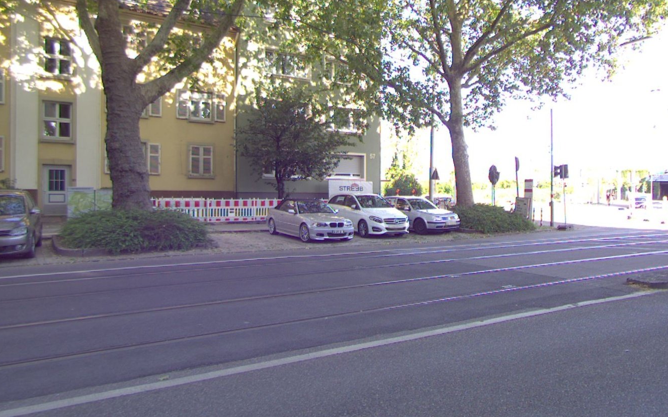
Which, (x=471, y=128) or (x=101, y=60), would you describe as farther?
(x=471, y=128)

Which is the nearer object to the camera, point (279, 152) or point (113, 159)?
point (113, 159)

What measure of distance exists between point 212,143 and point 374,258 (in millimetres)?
19421

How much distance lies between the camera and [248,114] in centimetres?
2823

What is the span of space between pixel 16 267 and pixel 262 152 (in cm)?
1965

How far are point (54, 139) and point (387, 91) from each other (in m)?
15.9

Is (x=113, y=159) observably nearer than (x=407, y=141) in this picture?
Yes

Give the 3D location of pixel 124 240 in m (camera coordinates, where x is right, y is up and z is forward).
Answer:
(-5.40, -0.79, 13.07)

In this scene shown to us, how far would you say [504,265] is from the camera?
9.59 meters

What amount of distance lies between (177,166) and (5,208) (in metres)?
14.8

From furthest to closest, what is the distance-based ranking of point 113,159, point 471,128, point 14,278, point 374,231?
point 471,128
point 374,231
point 113,159
point 14,278

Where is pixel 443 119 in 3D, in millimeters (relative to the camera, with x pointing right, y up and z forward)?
(5142, 3983, 22830)

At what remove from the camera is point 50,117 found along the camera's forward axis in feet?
78.3

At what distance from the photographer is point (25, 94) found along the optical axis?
23.1 meters

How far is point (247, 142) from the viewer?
92.9 ft

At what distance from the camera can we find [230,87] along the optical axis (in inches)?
1107

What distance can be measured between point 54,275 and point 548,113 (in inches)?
880

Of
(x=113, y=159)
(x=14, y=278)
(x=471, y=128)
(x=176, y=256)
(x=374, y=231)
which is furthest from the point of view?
(x=471, y=128)

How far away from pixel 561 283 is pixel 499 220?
1319cm

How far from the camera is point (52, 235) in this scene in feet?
46.9

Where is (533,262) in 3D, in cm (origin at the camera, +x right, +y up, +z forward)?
(410, -106, 1007)

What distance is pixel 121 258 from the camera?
37.3 feet

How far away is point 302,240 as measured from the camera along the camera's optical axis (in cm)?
1572
